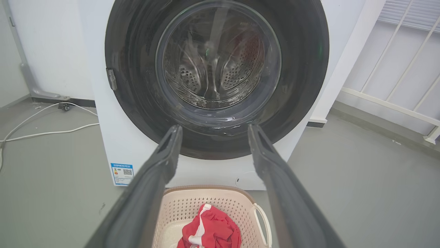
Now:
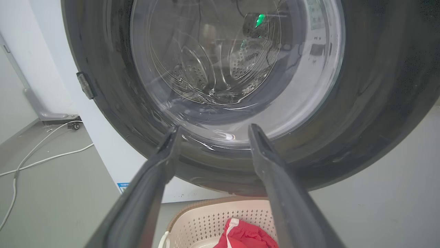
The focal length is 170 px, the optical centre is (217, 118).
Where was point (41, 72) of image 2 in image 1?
[43, 51]
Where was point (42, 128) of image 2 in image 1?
[30, 104]
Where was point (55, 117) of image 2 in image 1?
[47, 96]
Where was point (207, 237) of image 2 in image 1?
[182, 218]
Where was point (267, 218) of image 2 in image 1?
[234, 207]
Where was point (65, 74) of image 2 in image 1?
[94, 66]
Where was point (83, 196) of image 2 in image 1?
[70, 173]
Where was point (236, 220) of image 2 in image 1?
[209, 206]
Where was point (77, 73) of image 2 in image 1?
[107, 68]
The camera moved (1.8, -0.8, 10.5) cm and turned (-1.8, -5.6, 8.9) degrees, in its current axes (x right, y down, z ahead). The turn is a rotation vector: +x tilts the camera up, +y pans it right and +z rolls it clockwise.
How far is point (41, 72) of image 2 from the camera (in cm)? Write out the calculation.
In image 1: (43, 51)
Lens distortion: too large to triangulate
Depth ≈ 84.4 cm
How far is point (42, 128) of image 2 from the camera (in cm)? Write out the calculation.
In image 1: (30, 104)
Lens distortion: too large to triangulate
Depth ≈ 97.1 cm
